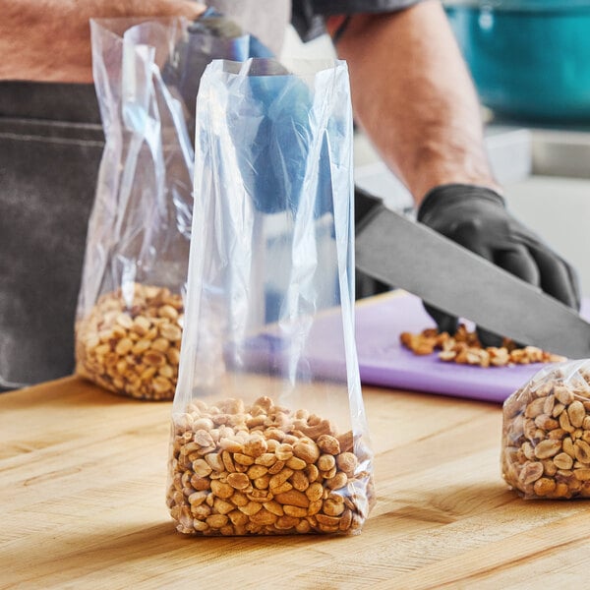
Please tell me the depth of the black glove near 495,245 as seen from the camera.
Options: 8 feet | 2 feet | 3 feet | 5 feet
5 feet
